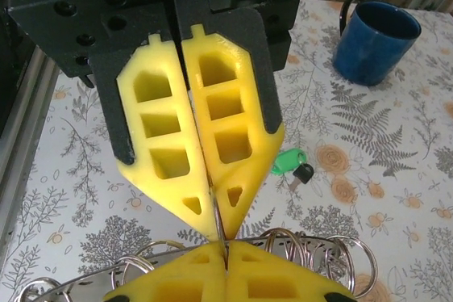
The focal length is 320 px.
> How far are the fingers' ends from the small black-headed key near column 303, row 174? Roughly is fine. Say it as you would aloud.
two hundred sixty-four millimetres
